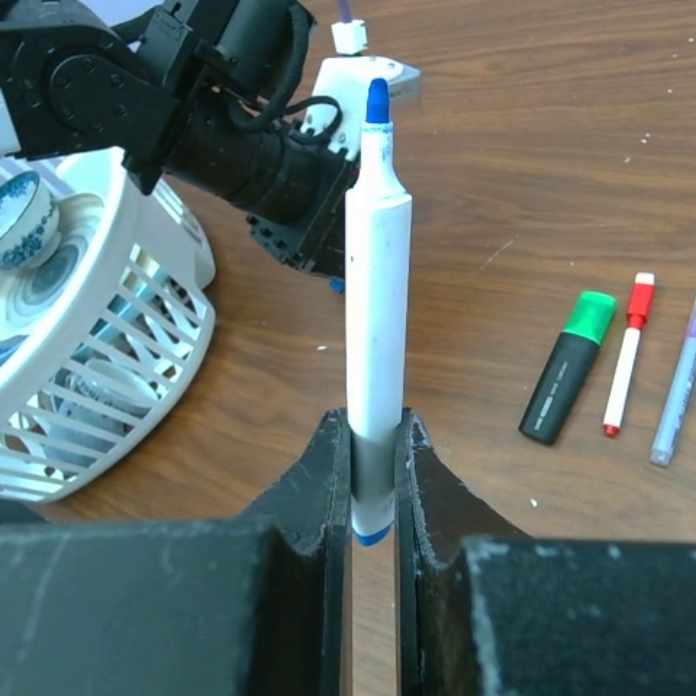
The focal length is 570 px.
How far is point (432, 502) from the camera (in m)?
0.088
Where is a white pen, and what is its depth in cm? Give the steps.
Position in the image: (376, 290)
Edges: (345, 311), (406, 311)
Apparent size = 406 − 345 = 61 px
Actual size ≈ 1.2 cm
Distance = focal length × actual size / apparent size = 570 × 1.2 / 61 = 11.2 cm
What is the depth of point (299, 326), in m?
0.500
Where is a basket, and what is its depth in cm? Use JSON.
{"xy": [79, 377], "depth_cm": 42.9}
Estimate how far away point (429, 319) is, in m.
0.446
